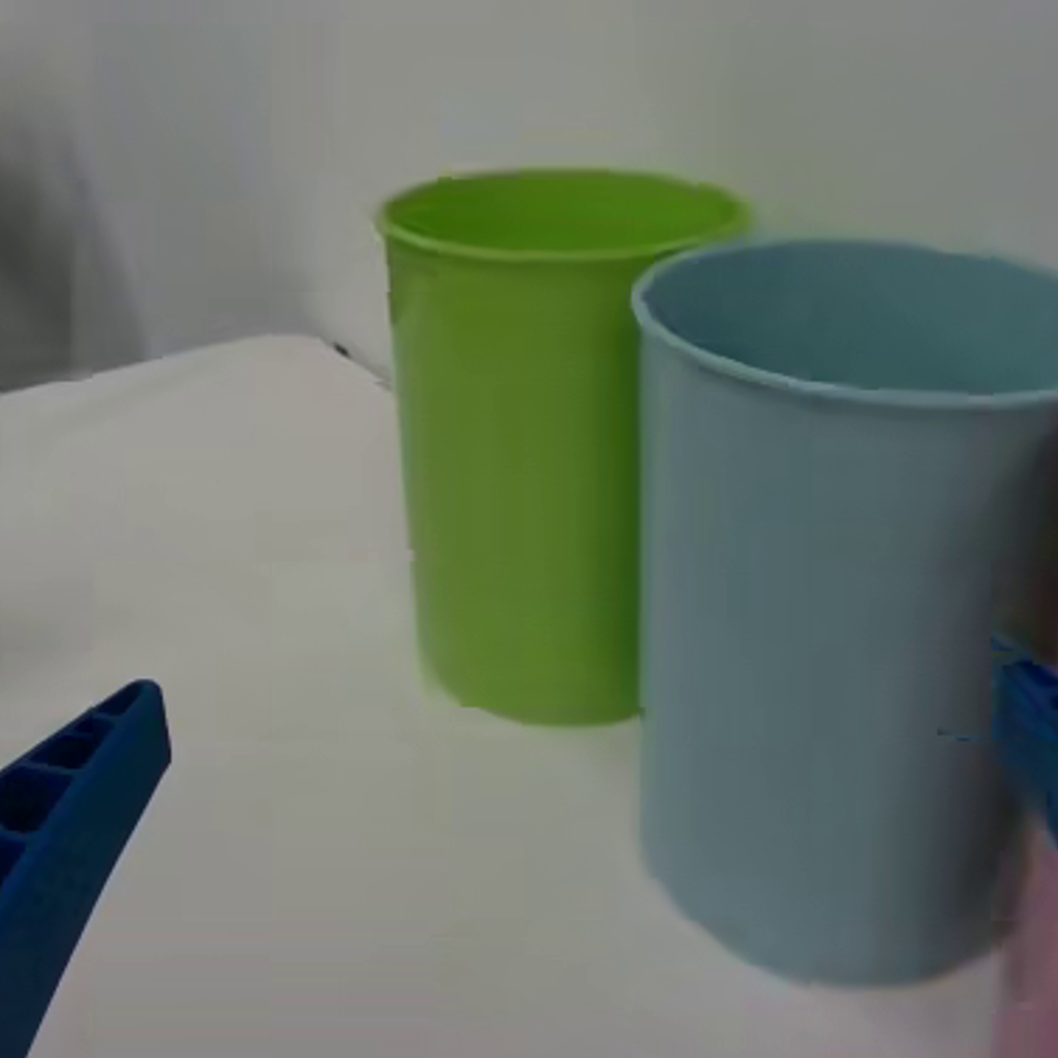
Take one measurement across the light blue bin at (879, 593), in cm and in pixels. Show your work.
True size: about 26.7 cm
Edge pixels: (891, 245), (891, 986)
Size in pixels = 986 - 245 = 741 px
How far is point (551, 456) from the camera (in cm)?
44.3
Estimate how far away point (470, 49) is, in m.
0.667
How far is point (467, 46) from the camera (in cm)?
66.9
